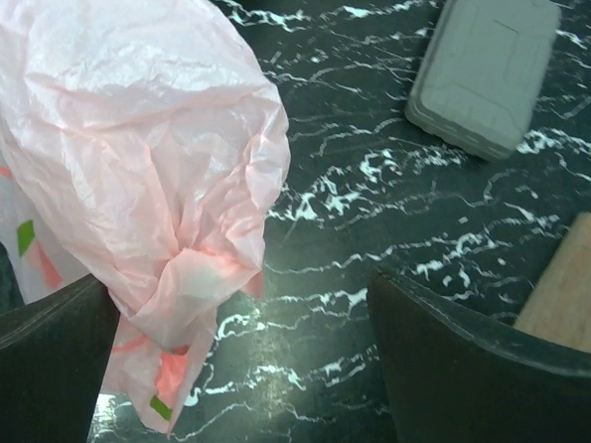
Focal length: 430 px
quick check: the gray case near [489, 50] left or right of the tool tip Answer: right
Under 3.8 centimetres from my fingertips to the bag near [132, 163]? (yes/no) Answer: No.
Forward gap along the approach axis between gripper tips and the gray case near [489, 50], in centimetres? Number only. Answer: 34.3
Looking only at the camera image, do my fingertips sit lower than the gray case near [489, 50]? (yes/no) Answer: Yes.
